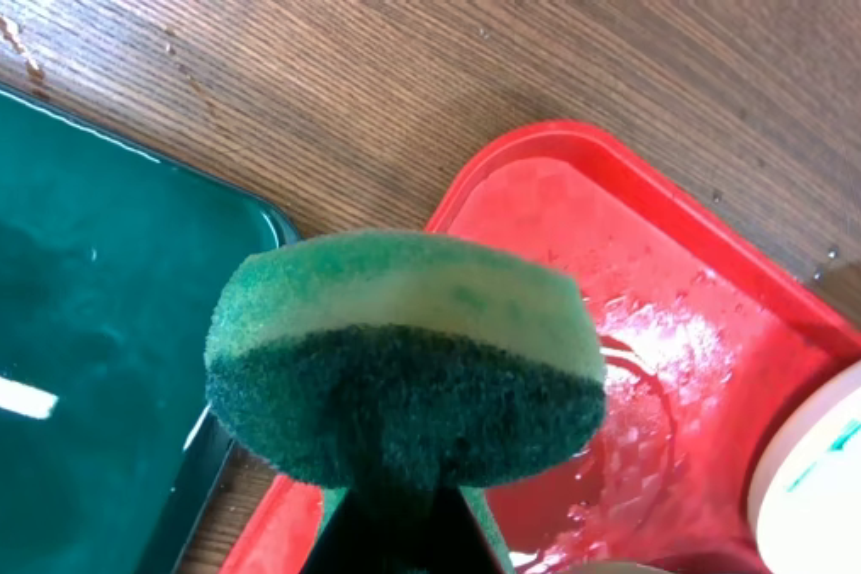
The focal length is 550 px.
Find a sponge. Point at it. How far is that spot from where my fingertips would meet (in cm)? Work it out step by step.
Where the fingertips would meet: pixel (401, 502), depth ~ 9.5 cm
Sponge: pixel (403, 357), depth ~ 7.2 cm
Ahead = object depth - fingertip depth = 7.2 - 9.5 = -2.3 cm
Right of the fingertips ~ 0.0 cm
Down from the fingertips ~ -2.7 cm
Total distance = sqrt(ahead**2 + right**2 + down**2) = sqrt((-2.3)**2 + 0.0**2 + (-2.7)**2) = 3.5 cm
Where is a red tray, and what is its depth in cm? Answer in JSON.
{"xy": [724, 342], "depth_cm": 27.8}
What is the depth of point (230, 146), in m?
0.196
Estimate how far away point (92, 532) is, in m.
0.230
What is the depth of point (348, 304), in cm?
7.4
